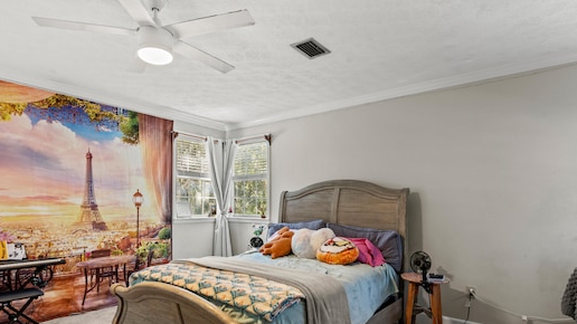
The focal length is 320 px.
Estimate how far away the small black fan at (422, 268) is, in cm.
290.9
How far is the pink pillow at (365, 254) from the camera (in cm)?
316.4
